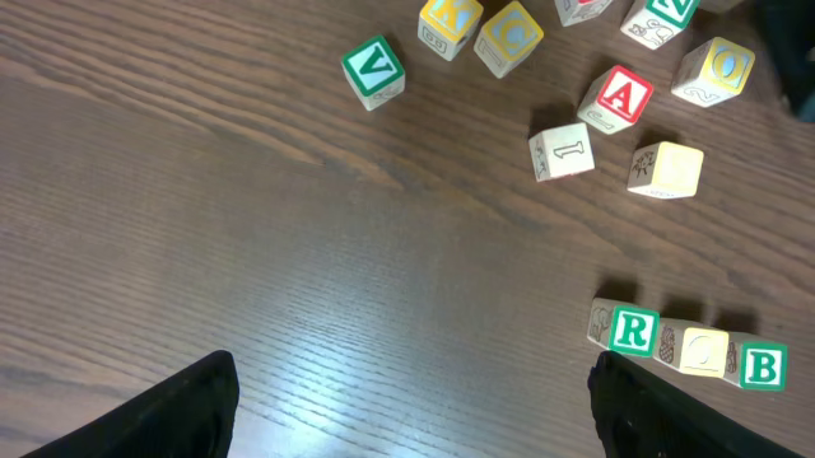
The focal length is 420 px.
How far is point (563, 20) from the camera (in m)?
0.286
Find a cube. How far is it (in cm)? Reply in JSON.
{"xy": [666, 171], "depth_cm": 26.1}
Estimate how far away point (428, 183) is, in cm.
28.7
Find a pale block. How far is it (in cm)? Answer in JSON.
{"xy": [558, 145], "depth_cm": 25.9}
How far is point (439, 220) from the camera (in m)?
0.287
